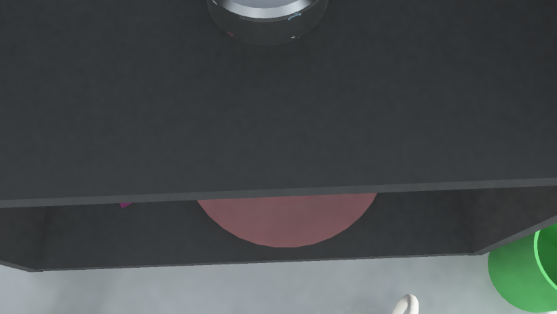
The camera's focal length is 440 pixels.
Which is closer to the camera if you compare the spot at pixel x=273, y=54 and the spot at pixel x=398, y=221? spot at pixel x=273, y=54
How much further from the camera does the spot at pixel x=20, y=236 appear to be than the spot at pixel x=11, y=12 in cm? 15.8
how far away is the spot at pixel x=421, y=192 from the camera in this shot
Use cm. 52.6
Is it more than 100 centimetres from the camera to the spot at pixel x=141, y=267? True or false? False
